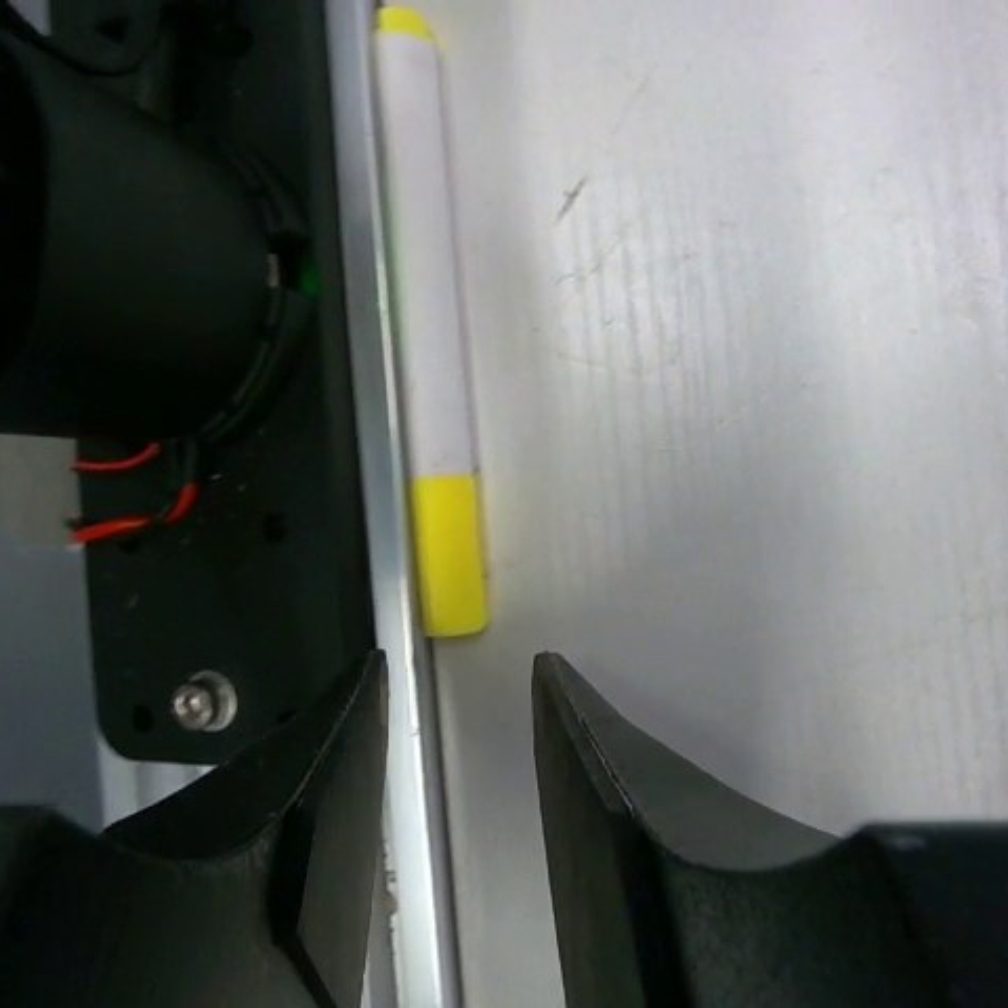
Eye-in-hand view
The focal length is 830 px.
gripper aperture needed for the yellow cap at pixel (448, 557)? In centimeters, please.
I'd put it at 1.2 centimeters.
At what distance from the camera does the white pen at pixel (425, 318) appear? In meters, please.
I'd say 0.160 meters.
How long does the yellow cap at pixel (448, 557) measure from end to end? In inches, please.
Estimated 1.2 inches.
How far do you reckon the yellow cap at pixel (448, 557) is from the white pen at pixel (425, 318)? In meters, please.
approx 0.046 meters
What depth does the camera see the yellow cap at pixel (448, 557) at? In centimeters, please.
Depth: 15.8 centimeters.
